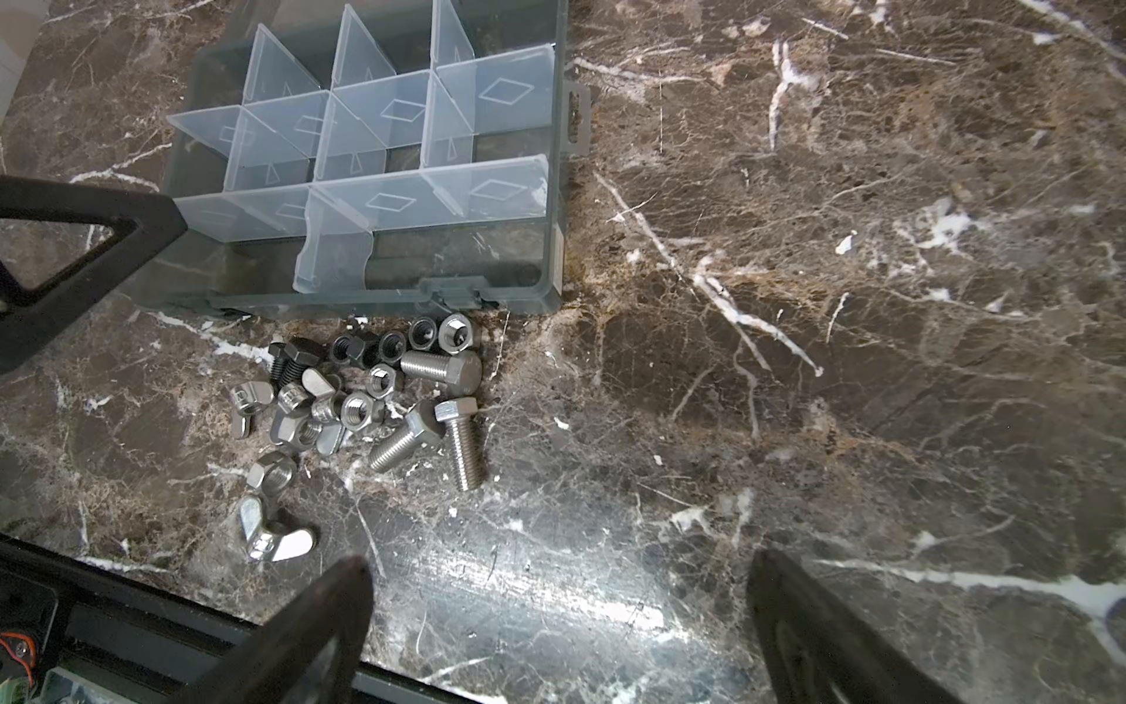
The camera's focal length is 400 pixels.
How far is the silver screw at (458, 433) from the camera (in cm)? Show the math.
Physical size ≈ 4.9 cm
Opposite edges: (454, 399), (467, 490)
Size in the image = sqrt((467 - 454)^2 + (490 - 399)^2) = 92 px
Distance from the camera = focal length * physical size / size in the image = 400 * 4.9 / 92 = 21.3 cm
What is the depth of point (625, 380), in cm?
22.8
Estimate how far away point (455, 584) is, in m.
0.229
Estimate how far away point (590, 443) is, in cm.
22.6
